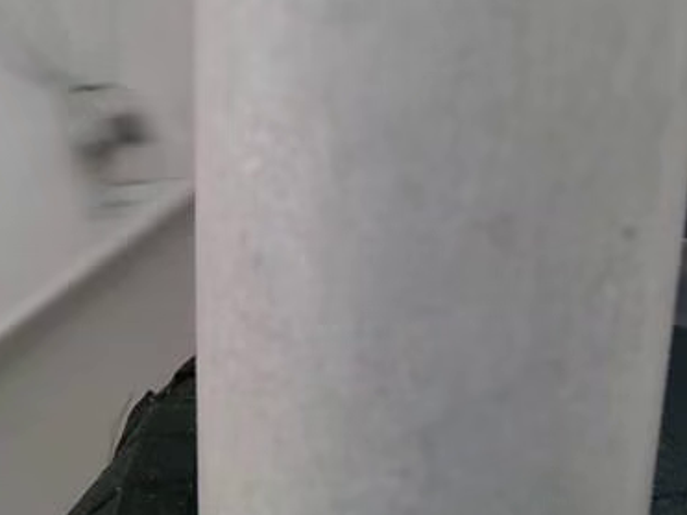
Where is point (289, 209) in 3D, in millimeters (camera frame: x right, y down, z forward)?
(-4, -3, 53)

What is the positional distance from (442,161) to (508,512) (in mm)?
25

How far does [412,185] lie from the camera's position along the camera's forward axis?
0.166ft

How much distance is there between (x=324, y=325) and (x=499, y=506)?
0.69 inches

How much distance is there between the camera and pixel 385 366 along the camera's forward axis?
51 millimetres

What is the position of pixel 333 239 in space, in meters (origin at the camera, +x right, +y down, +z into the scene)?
(-0.001, -0.001, 0.052)

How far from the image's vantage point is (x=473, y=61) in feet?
0.162

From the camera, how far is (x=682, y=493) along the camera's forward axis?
70mm

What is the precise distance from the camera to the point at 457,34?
4.9 cm

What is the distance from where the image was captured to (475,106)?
5.0 cm

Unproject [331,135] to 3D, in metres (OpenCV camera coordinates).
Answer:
(-0.001, -0.008, 0.051)

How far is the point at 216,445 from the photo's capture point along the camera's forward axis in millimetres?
57

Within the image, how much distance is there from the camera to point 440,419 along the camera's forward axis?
52 mm

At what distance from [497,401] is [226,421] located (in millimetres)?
20

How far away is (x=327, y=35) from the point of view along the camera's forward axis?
0.166ft

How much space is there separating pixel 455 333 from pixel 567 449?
0.039 ft

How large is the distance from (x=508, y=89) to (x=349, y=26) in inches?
0.44
